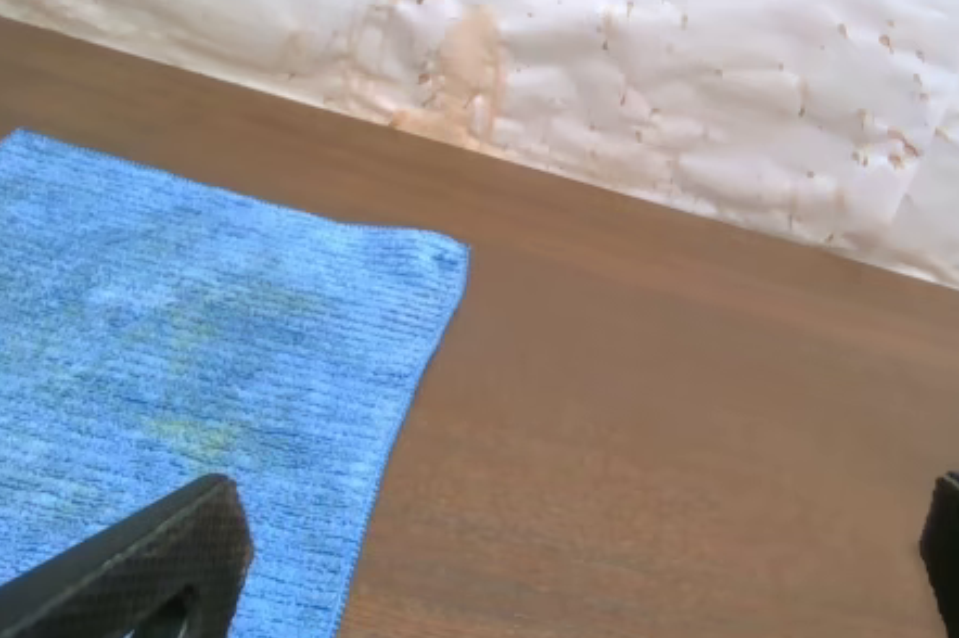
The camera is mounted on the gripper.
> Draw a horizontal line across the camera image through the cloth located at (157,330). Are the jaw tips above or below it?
below
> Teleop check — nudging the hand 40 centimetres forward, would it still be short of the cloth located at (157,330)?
no
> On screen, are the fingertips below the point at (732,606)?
no
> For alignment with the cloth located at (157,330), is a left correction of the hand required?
yes
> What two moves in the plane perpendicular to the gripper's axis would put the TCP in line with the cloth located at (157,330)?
20.8 centimetres to the left, 10.5 centimetres down
